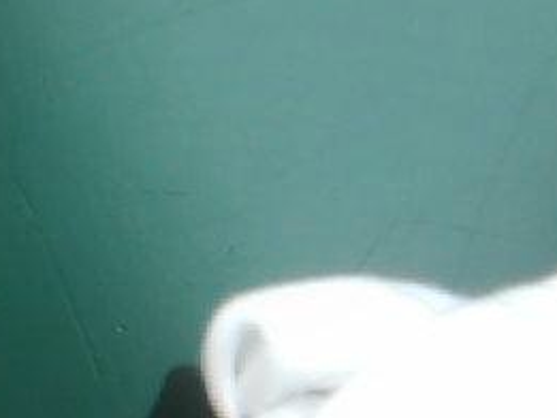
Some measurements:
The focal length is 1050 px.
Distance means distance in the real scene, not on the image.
Q1. I want to know how far the spot at (90,178) is from the spot at (368,218). A rough figure will do. Answer in a sentence.
A1. The segment joining the spot at (90,178) and the spot at (368,218) has a length of 0.09 m.

Q2. What depth would a depth sensor at the camera report for the spot at (272,195)? A rough figure will do. Answer in a sentence.
A2. From the lens, the spot at (272,195) is about 0.33 m away.

Q3. How far is the spot at (368,218) from where the picture was taken? A rough figure will do. Answer in a sentence.
A3. Measured from the camera, the spot at (368,218) is 0.33 m away.

